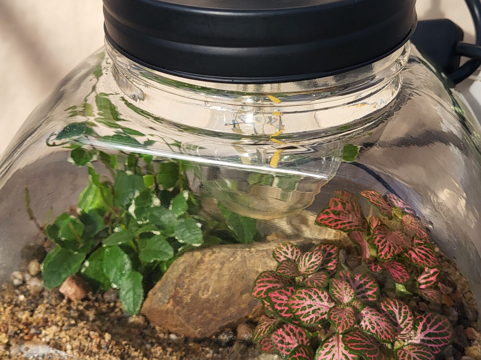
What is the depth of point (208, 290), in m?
0.31
